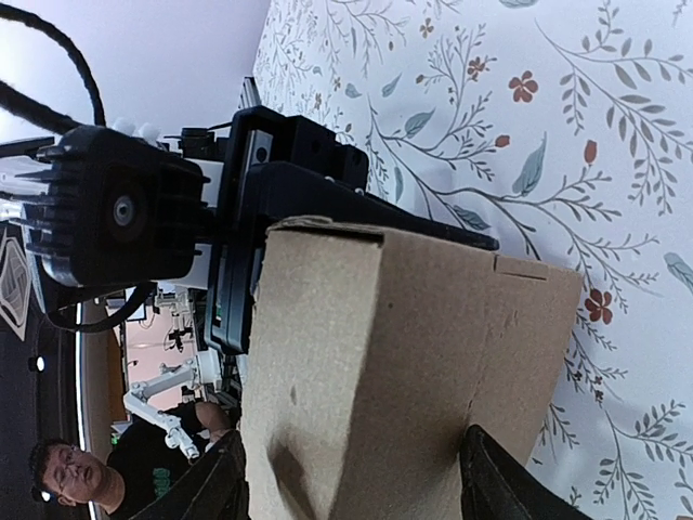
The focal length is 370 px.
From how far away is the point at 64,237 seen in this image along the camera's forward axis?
0.200 ft

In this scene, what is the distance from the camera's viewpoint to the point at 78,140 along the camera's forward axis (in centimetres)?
6.1

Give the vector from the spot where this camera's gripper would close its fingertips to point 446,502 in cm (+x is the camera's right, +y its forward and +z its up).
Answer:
(3.0, 0.4, -2.5)

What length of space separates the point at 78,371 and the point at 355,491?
4.660 metres

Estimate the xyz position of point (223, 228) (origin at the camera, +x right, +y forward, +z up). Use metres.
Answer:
(-0.048, 0.137, 0.012)

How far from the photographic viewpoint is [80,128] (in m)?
0.063

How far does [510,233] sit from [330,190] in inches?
3.81

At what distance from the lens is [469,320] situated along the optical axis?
0.084m

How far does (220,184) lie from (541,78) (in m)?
0.150

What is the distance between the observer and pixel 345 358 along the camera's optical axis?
72 mm

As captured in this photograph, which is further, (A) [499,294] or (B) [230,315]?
(B) [230,315]

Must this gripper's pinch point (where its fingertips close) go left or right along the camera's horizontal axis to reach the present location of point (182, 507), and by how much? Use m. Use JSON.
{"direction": "left", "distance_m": 0.034}

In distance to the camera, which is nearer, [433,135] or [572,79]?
[572,79]

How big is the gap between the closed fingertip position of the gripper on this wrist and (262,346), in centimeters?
3.9

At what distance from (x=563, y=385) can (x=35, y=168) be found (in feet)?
0.653

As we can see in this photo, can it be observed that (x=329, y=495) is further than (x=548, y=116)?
No

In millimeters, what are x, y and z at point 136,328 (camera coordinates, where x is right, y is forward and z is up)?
(-2224, 3420, -747)

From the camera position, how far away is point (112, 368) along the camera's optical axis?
355.3cm

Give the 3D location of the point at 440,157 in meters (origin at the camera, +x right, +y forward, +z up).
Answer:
(0.054, 0.207, 0.059)

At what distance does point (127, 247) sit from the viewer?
7.9 cm

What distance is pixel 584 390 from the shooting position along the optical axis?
0.129 m

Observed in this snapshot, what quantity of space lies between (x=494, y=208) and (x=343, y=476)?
5.75 inches

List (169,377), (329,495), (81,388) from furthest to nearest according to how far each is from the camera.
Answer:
(81,388)
(169,377)
(329,495)

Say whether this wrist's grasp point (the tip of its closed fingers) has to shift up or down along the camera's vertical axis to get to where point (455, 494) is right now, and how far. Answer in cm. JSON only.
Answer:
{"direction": "down", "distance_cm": 2.3}

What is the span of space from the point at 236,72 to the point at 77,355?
421.9 centimetres

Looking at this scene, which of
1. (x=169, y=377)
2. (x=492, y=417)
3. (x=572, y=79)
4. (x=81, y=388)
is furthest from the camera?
(x=81, y=388)

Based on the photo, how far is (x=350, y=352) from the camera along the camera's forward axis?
0.234 ft
